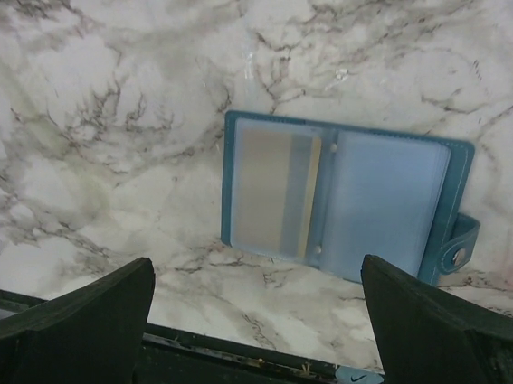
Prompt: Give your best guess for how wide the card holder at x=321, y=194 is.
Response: I'd say 10 centimetres.

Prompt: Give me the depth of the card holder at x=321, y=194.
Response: Roughly 23 centimetres from the viewpoint.

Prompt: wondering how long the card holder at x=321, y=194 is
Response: Looks like 17 centimetres.

